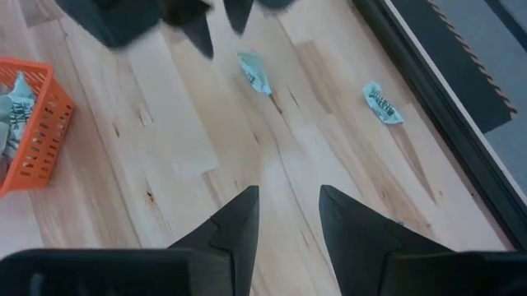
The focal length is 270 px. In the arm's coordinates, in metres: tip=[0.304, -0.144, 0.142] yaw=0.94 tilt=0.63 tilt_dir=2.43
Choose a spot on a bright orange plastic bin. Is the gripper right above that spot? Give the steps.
Bright orange plastic bin: pixel (37, 152)
Going straight down, the gripper lands at: (266, 212)
Offset right in the picture ~ -0.198 m
Offset up in the picture ~ 0.047 m
Picture right, in the arm's axes = (cos(yaw), sin(yaw)) = (cos(0.94), sin(0.94)) = (0.590, 0.808)
Picture up, in the arm's axes = (-sin(yaw), cos(yaw)) = (-0.808, 0.590)
Move = offset right * picture right + offset up * picture up = -0.198 * (0.590, 0.808) + 0.047 * (-0.808, 0.590) = (-0.155, -0.132) m
New position = tip + move = (0.304, -0.144) + (-0.155, -0.132) = (0.149, -0.276) m
Length of the move = sqrt((-0.155)**2 + (-0.132)**2) = 0.204 m
Lined up (within 0.02 m)? 0.204 >= 0.02, so no
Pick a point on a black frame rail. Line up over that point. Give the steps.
Black frame rail: pixel (502, 200)
Going straight down, the gripper lands at: (266, 212)
Offset right in the picture ~ 0.231 m
Offset up in the picture ~ 0.010 m
Picture right, in the arm's axes = (cos(yaw), sin(yaw)) = (cos(0.94), sin(0.94)) = (0.590, 0.808)
Picture up, in the arm's axes = (-sin(yaw), cos(yaw)) = (-0.808, 0.590)
Move = offset right * picture right + offset up * picture up = 0.231 * (0.590, 0.808) + 0.010 * (-0.808, 0.590) = (0.128, 0.193) m
New position = tip + move = (0.304, -0.144) + (0.128, 0.193) = (0.432, 0.049) m
Length of the move = sqrt(0.128**2 + 0.193**2) = 0.232 m
Lined up before moving (within 0.02 m)? 0.232 >= 0.02, so no
